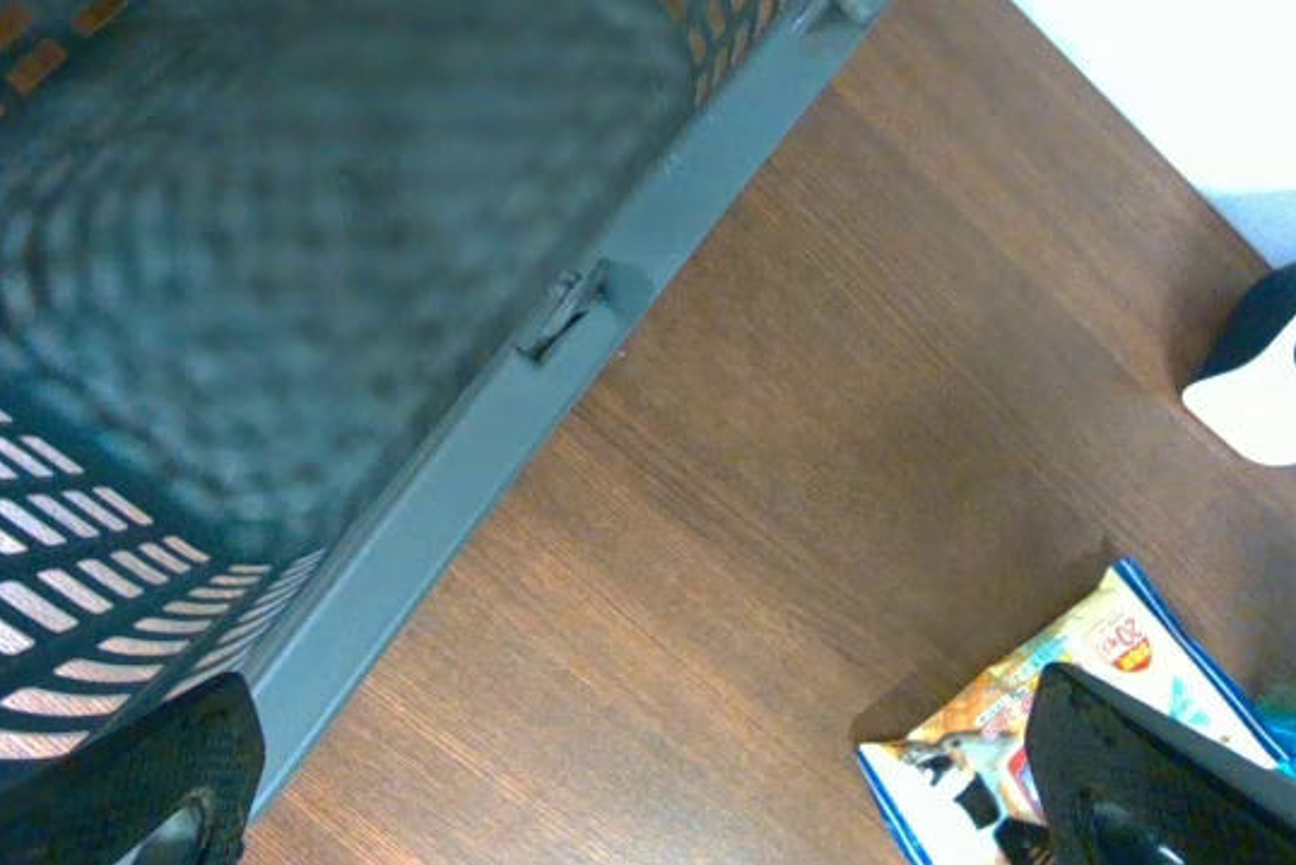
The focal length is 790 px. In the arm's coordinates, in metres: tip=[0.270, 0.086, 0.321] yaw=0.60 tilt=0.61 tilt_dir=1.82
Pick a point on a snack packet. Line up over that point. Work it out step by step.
Snack packet: at (950, 779)
Where the gripper would land: (499, 566)
Offset right in the picture ≈ 0.242 m
Offset up in the picture ≈ -0.115 m
Picture right, in the arm's axes = (cos(yaw), sin(yaw)) = (cos(0.60), sin(0.60)) = (0.825, 0.565)
Picture up, in the arm's axes = (-sin(yaw), cos(yaw)) = (-0.565, 0.825)
Move = offset right · picture right + offset up · picture up = 0.242 · (0.825, 0.565) + (-0.115) · (-0.565, 0.825) = (0.265, 0.042) m
New position = tip + move = (0.270, 0.086) + (0.265, 0.042) = (0.535, 0.128) m
Length of the move = √(0.265² + 0.042²) = 0.268 m
Lined up already (within 0.02 m)? 0.268 ≥ 0.02, so no
